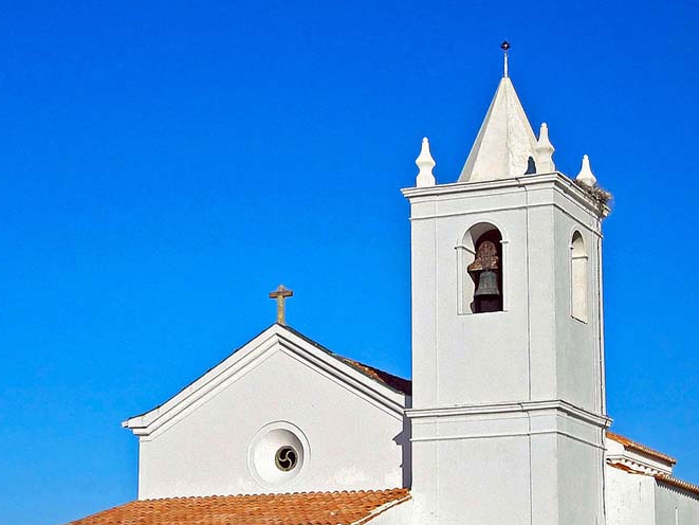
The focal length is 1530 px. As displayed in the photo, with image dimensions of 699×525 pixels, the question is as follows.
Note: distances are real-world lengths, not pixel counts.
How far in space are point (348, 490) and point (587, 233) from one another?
6463 millimetres

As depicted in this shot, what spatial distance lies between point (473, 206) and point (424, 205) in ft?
3.11

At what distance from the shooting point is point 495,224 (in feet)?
88.9

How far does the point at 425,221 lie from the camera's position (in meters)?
27.7

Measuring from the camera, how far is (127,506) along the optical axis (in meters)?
29.0

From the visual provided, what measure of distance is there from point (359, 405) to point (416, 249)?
3.13 meters

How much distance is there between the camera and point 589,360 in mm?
27708

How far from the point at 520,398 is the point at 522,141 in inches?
194

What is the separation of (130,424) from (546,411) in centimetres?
882

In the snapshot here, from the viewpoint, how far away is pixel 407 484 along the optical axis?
27.5 m

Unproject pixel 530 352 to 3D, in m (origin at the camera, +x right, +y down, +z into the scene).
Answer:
(3.10, 1.55, 26.18)

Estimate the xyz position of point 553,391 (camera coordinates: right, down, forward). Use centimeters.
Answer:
(346, 218, 2584)

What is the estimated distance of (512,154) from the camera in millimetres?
27803

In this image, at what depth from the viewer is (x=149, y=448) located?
30085 mm

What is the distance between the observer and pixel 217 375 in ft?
96.8

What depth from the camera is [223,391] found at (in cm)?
2950

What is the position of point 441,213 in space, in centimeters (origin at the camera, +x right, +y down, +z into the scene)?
(165, -88, 2758)

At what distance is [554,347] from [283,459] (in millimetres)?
6107
